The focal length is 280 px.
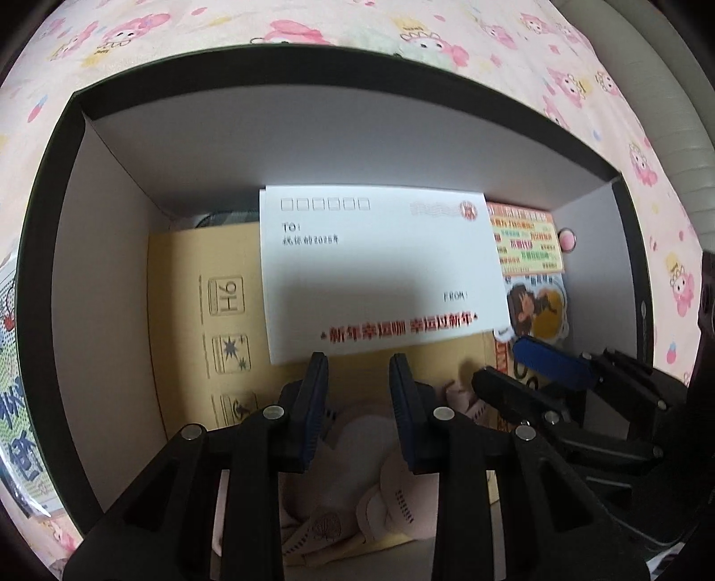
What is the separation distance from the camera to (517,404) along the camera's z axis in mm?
99

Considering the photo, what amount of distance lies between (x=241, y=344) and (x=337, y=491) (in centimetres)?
8.8

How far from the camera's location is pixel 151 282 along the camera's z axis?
111mm

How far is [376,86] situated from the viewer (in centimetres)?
7.0

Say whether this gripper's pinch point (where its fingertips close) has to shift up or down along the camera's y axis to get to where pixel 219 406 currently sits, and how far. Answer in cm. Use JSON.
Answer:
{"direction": "down", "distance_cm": 2.2}

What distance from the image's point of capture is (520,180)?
134 millimetres

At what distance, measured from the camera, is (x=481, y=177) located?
13.4cm

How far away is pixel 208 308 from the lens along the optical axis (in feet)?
0.387

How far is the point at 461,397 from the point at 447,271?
0.071 metres

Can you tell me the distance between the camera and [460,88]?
71mm

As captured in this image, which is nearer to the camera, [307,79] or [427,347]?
[307,79]

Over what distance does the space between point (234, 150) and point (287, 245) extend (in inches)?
2.07

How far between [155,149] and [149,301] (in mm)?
74

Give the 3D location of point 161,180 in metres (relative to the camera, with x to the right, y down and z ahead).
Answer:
(-0.090, -0.051, 0.096)

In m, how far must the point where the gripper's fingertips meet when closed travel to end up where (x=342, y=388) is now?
0.014

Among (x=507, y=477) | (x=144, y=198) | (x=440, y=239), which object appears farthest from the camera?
(x=440, y=239)

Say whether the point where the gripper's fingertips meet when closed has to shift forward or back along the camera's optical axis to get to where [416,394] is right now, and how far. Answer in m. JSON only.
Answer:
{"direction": "back", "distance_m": 0.042}

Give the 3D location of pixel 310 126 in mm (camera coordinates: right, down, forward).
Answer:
(-16, -60, 87)

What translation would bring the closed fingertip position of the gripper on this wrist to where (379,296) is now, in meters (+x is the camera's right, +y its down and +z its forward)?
(0.012, -0.032, 0.008)

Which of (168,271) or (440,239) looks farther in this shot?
(440,239)

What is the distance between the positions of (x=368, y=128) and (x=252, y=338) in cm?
10.4

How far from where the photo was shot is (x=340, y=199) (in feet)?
0.451

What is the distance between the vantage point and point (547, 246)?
7.01 inches

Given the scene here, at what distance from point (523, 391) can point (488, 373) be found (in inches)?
0.82

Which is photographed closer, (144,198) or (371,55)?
(371,55)

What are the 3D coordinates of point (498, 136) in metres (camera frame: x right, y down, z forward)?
(0.062, -0.067, 0.094)

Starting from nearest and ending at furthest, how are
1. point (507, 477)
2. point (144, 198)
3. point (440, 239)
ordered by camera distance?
point (507, 477) < point (144, 198) < point (440, 239)
